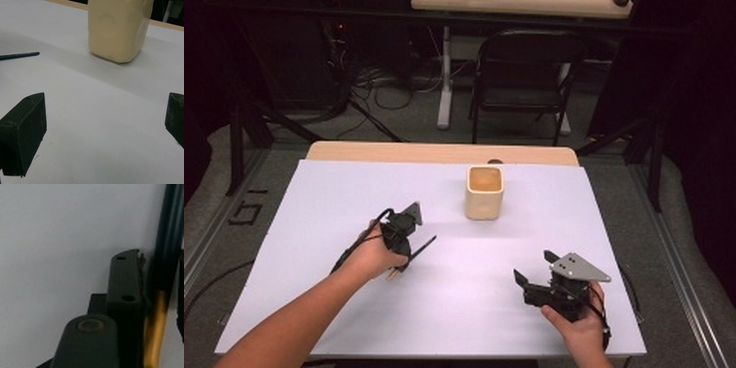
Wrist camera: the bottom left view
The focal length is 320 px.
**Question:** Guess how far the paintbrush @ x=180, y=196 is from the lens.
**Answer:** Looks like 94 mm.

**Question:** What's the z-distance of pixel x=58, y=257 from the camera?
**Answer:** Estimated at 107 mm.

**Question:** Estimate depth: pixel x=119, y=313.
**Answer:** I'd say 72 mm.

